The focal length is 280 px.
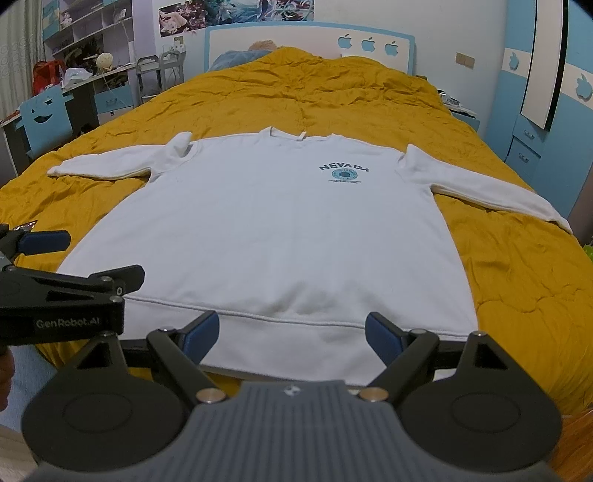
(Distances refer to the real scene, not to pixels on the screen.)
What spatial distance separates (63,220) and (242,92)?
107.7 centimetres

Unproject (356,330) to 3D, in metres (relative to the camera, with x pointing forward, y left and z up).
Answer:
(0.248, -0.058, -0.075)

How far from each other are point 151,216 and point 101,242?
0.296 feet

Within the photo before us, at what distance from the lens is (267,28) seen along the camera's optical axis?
1.559 m

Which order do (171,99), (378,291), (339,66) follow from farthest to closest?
(339,66)
(171,99)
(378,291)

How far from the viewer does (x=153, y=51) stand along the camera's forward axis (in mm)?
1675

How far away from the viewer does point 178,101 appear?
3.363ft

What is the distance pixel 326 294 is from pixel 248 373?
0.368 ft

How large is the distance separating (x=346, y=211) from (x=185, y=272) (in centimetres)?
25.2

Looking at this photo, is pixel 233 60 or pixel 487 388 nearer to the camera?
pixel 487 388

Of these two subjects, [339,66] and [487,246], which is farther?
[339,66]

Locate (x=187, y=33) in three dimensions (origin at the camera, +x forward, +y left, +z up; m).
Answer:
(1.605, 0.873, 1.759)

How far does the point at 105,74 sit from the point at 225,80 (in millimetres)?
1165

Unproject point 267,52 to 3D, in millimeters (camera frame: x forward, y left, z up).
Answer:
(1441, 173, 1276)

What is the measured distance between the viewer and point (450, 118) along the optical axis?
42.41 inches

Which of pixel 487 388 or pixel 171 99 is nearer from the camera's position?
pixel 487 388

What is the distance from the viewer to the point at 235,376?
222 mm

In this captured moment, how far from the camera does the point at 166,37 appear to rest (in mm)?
1616

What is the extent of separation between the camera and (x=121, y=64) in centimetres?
158.2

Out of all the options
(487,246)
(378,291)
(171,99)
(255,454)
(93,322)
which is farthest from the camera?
(171,99)

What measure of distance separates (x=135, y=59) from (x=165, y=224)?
2184 mm

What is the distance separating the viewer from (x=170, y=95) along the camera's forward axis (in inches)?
40.96

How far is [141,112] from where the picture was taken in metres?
0.920
